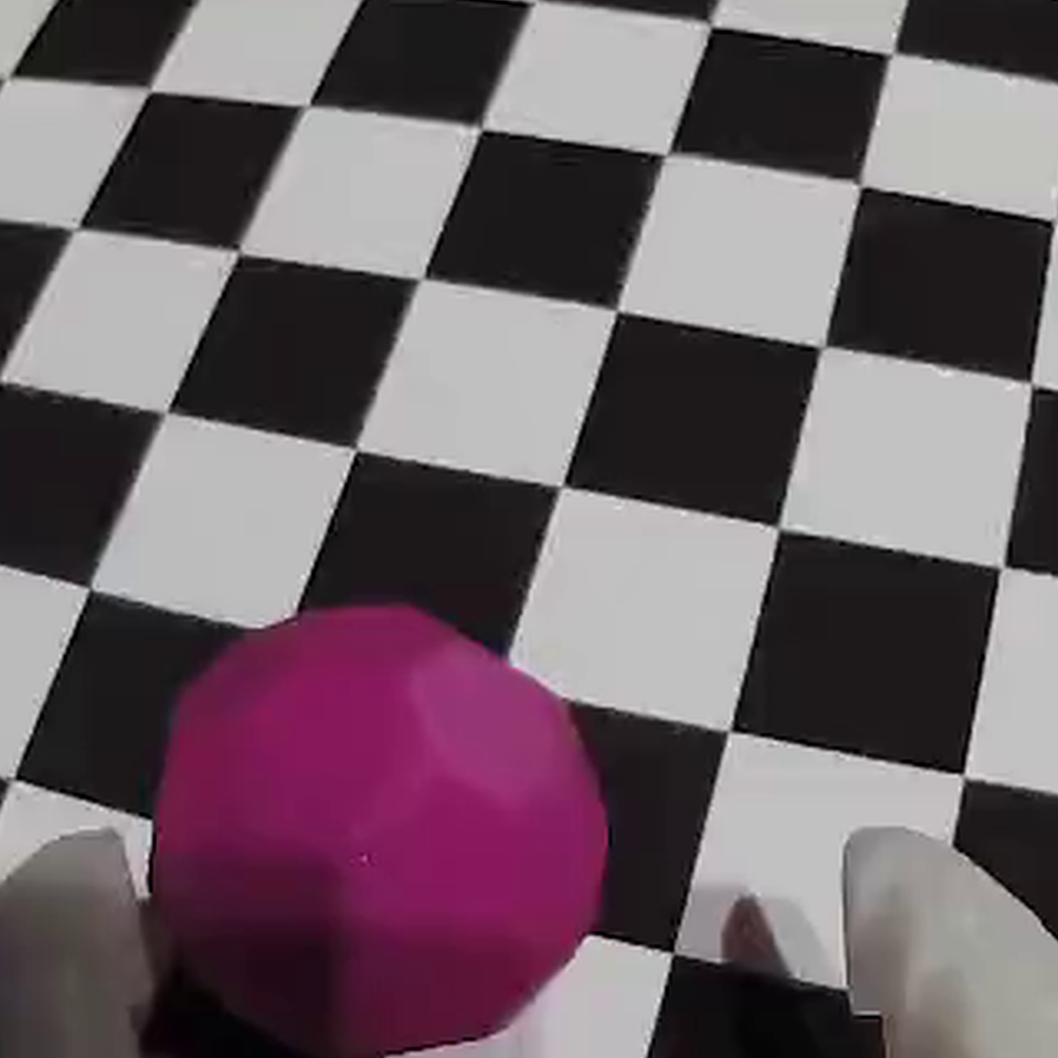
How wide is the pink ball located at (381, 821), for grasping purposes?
32 millimeters.

